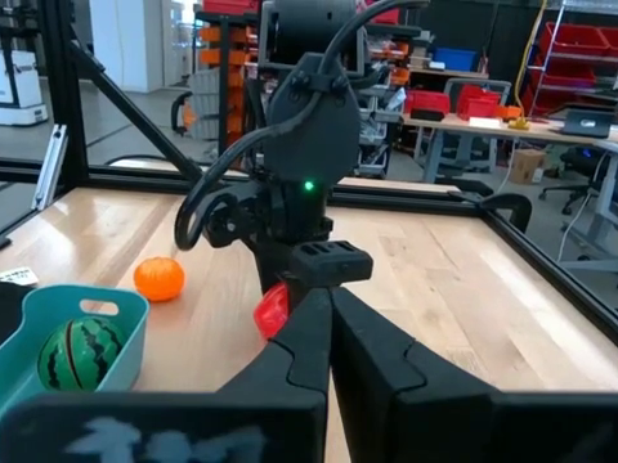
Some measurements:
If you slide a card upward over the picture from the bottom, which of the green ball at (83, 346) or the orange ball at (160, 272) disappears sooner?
the green ball

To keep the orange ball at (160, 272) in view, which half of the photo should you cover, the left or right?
right

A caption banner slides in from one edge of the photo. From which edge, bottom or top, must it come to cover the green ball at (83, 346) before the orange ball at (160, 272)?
bottom

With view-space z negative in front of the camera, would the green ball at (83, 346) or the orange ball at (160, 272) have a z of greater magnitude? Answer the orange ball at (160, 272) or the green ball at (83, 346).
the orange ball

